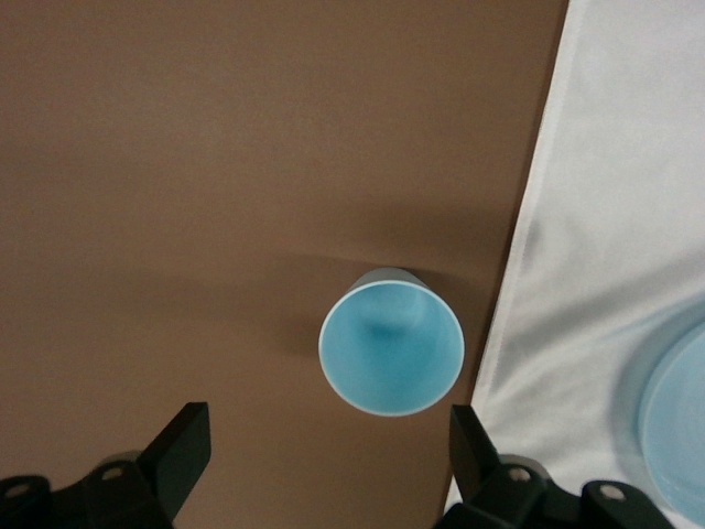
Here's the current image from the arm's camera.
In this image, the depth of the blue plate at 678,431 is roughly thirty-one centimetres.
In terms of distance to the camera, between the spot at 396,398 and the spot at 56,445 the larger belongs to the spot at 56,445.
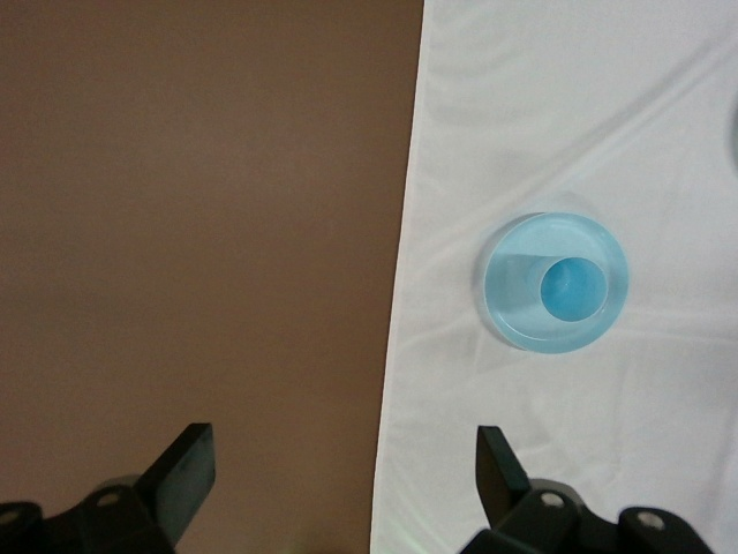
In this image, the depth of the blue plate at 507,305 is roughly fifty-nine centimetres.
